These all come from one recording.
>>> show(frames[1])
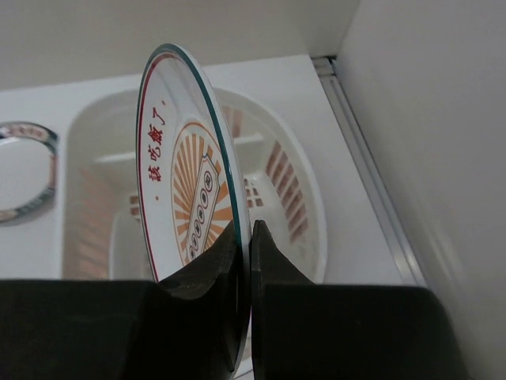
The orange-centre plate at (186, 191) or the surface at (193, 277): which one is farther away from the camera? The orange-centre plate at (186, 191).
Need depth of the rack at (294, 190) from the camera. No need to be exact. 47 centimeters.
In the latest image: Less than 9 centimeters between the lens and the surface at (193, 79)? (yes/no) No.
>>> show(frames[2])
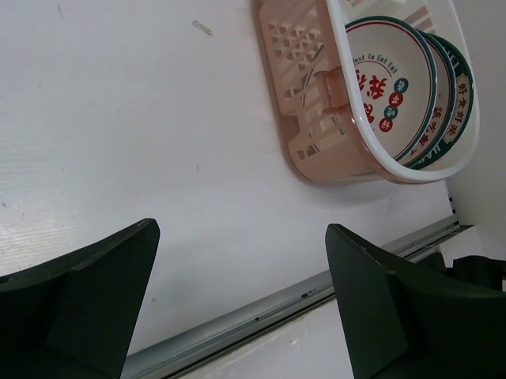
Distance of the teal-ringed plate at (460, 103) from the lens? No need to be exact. 41 centimeters.
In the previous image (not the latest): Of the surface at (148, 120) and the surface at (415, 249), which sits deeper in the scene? The surface at (415, 249).
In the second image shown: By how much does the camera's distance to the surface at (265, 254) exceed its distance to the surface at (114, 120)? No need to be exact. 8 centimeters.
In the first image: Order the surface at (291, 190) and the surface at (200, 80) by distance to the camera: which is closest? The surface at (200, 80).
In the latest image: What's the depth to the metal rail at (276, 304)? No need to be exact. 42 centimeters.
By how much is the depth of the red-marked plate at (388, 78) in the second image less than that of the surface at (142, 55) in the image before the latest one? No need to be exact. 25 centimeters.
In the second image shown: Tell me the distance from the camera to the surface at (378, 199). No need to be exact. 58 centimeters.
